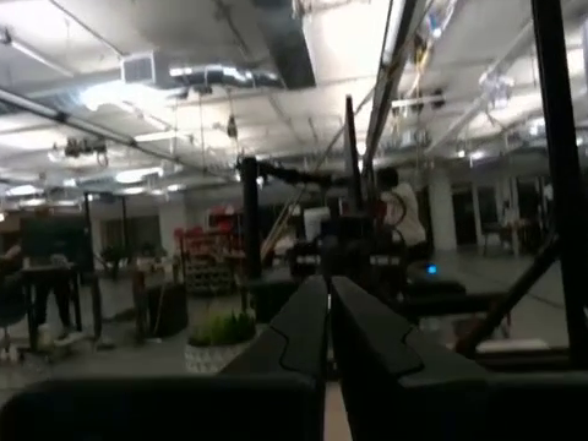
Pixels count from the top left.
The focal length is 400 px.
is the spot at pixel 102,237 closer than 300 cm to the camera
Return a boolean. False
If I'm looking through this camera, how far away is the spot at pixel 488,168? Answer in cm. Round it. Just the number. 411
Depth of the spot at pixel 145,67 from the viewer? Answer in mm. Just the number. 3401
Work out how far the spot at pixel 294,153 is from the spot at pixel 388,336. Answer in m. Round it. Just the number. 4.88
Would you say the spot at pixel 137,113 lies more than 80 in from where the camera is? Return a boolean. True
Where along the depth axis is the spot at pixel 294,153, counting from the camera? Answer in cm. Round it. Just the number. 488
